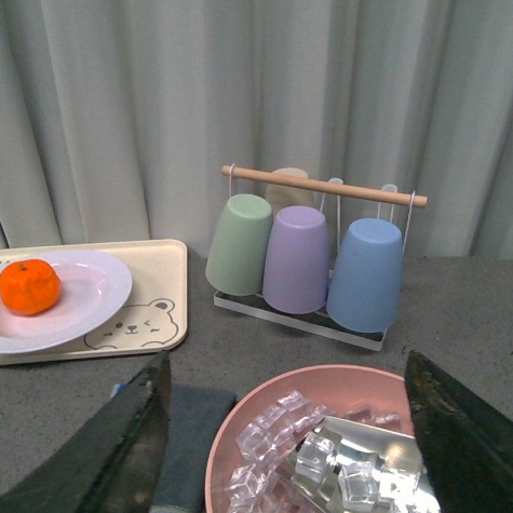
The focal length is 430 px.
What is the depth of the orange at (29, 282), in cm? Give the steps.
Physical size ≈ 7.2 cm
Endpoints: (29, 259), (29, 314)
Apparent size = 314 - 259 = 55 px
Depth = focal length * physical size / apparent size = 430 * 7.2 / 55 = 56.3 cm
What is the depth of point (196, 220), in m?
0.693
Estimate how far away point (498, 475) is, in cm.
6.9
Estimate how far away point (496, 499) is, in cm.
7.0
